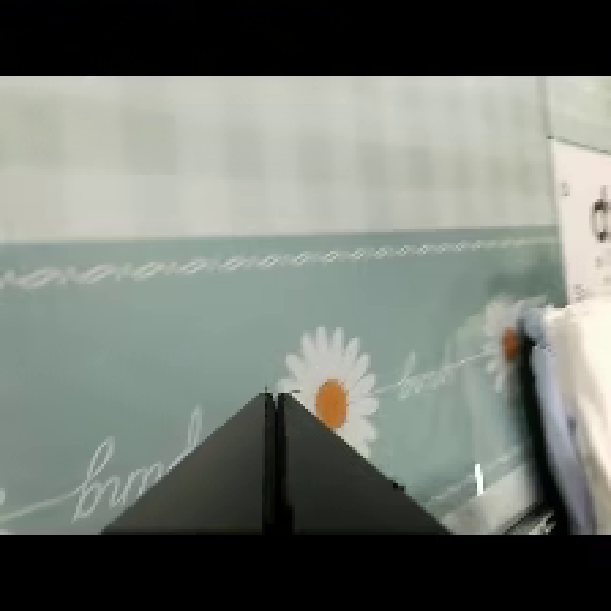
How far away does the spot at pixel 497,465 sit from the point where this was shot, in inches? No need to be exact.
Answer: 27 inches
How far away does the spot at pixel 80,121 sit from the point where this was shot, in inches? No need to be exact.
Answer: 15 inches
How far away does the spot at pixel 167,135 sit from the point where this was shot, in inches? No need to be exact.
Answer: 16 inches
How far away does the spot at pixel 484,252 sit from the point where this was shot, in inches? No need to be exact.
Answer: 28 inches
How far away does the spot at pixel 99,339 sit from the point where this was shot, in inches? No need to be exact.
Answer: 15 inches
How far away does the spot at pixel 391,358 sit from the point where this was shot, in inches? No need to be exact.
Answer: 22 inches
